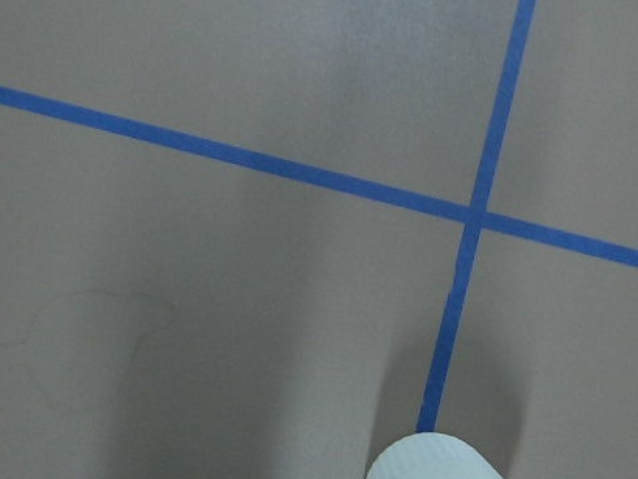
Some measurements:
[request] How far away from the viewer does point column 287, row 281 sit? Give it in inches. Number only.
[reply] 13.5
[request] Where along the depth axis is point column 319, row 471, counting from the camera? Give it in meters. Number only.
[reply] 0.339
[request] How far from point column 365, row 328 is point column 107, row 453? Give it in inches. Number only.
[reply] 6.2
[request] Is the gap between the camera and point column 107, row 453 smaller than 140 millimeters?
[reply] no
